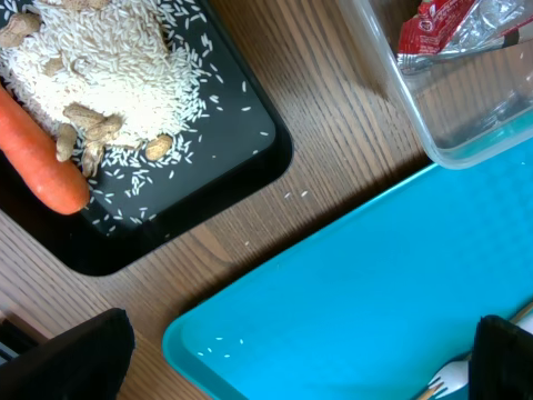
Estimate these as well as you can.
1. Determine if the end effector, advanced 40 cm along its pointing direction, would still be short of the black tray at pixel (225, 167). Write 1 for yes and 0 for no.
0
2. Distance between end-effector fingertips and the red wrapper at pixel (435, 27)?
19.1 cm
3. From the fingertips, how would one move along the gripper's axes to arrive at the carrot at pixel (14, 122)?
left by 18.3 cm, up by 1.7 cm and forward by 15.4 cm
